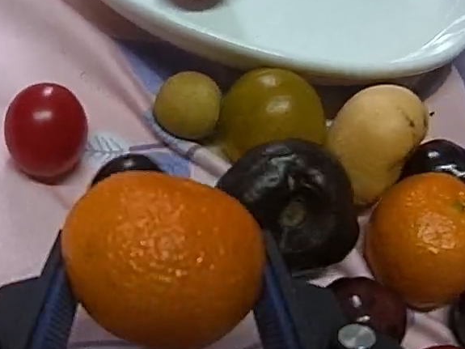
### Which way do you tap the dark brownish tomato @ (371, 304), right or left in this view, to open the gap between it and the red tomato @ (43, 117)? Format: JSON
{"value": "right"}

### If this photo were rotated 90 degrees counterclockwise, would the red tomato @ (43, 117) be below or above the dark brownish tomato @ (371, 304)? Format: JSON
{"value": "below"}

